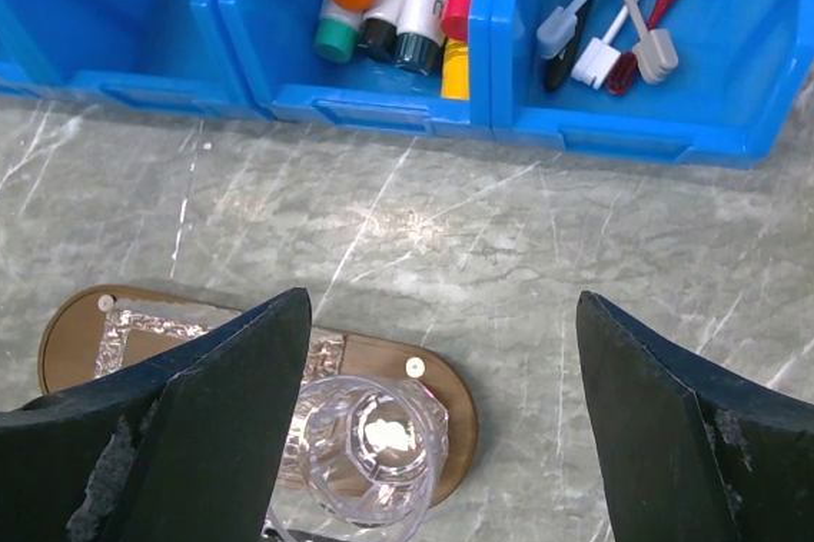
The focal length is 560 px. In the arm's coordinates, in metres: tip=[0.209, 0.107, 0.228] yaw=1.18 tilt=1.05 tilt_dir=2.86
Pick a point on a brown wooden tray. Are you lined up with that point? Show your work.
Brown wooden tray: pixel (77, 331)
Going straight down, the gripper lands at: (517, 316)
Offset right in the image ≈ -0.299 m
Offset up in the image ≈ -0.012 m
Image right, in the arm's axes = (cos(yaw), sin(yaw)) = (cos(1.18), sin(1.18)) = (0.381, 0.925)
Image up, in the arm's axes = (-sin(yaw), cos(yaw)) = (-0.925, 0.381)
Move = offset right × image right + offset up × image up = -0.299 × (0.381, 0.925) + (-0.012) × (-0.925, 0.381) = (-0.103, -0.281) m
Target = tip + move = (0.209, 0.107) + (-0.103, -0.281) = (0.106, -0.174) m
Distance to move = √((-0.103)² + (-0.281)²) = 0.299 m
Lined up (within 0.02 m)? 0.299 ≥ 0.02, so no
